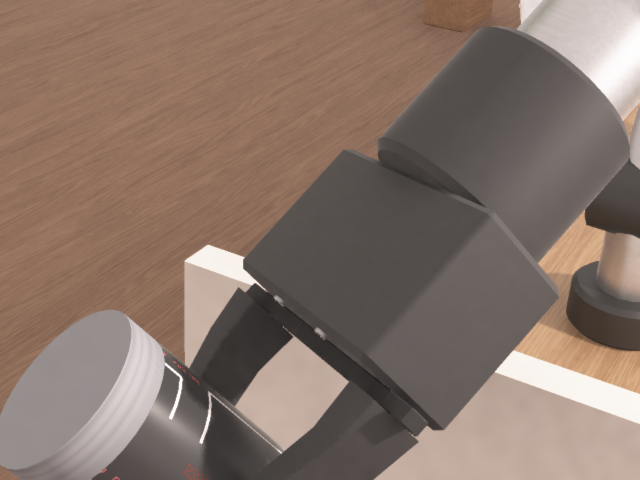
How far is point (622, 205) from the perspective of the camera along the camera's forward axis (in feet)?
2.646

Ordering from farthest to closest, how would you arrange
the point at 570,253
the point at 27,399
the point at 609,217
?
the point at 570,253, the point at 609,217, the point at 27,399

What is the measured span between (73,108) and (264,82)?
0.571 metres

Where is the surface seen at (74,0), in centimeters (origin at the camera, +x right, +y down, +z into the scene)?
(-84.6, -82.5, 384.7)

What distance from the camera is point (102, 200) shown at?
2553mm

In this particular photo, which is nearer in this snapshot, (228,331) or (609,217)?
(228,331)

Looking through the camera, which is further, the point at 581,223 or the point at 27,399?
the point at 581,223

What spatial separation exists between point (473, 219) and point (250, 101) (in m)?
2.820

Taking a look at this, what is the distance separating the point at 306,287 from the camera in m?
0.379

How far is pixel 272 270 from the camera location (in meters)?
0.401

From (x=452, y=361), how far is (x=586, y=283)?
1.768 ft

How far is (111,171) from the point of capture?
2.688m

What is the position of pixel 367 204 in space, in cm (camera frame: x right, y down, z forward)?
(1.7, -1.2, 38.9)

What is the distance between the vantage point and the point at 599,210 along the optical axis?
819mm

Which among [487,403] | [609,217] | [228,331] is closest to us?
[228,331]

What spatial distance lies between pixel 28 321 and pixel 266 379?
1.643 metres

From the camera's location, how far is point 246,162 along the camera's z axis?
2.774m

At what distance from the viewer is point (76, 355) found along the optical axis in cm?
35.7

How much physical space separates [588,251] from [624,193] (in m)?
0.183

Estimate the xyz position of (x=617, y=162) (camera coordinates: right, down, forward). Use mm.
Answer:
(102, -27, 383)

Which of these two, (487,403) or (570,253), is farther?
(570,253)

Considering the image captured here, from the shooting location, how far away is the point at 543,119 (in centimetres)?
36.4

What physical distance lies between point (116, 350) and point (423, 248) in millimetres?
100
